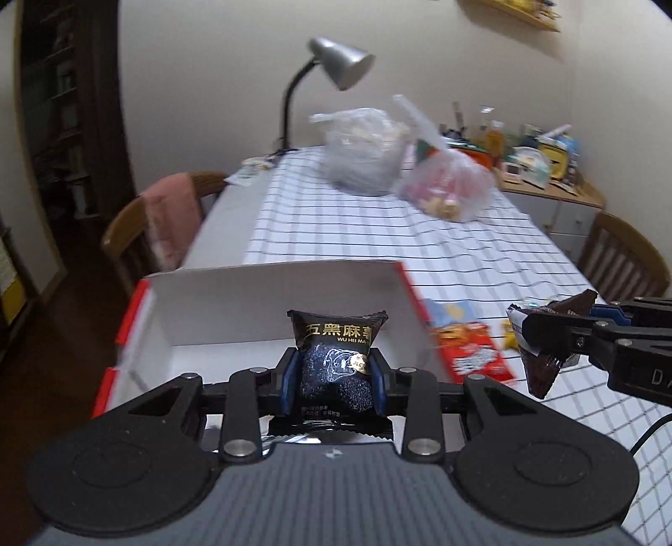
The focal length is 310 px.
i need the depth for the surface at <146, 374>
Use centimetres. About 26.3 cm.
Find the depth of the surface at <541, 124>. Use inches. Roughly 39.3 in.
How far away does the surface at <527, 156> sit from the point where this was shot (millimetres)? The camera is 893 mm from the surface at <527, 156>.
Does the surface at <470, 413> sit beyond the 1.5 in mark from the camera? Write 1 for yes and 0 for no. 1
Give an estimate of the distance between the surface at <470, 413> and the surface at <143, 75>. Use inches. Best guess: 49.8 in.
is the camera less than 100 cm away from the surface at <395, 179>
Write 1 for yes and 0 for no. 1
